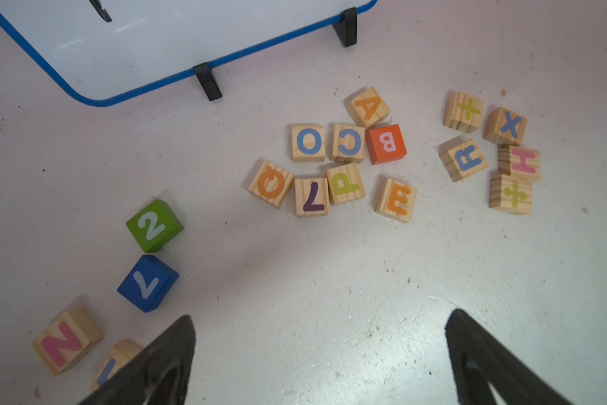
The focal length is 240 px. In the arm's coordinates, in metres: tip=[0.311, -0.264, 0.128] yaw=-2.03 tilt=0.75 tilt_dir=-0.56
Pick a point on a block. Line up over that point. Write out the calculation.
Block: at (68, 338)
Spot straight below the gripper: (298, 295)
Offset right in the picture ≈ -0.166 m
Offset up in the picture ≈ -0.023 m
Picture right, in the arm's axes = (cos(yaw), sin(yaw)) = (cos(-2.03), sin(-2.03)) = (-0.443, -0.896)
Picture up, in the arm's axes = (-sin(yaw), cos(yaw)) = (0.896, -0.443)
Move = offset right × picture right + offset up × picture up = -0.166 × (-0.443, -0.896) + (-0.023) × (0.896, -0.443) = (0.053, 0.159) m
Goal = tip + move = (0.311, -0.264) + (0.053, 0.159) = (0.364, -0.105) m
Distance to move = √(0.053² + 0.159²) = 0.168 m
Lined up before moving (within 0.02 m)? 0.168 ≥ 0.02, so no
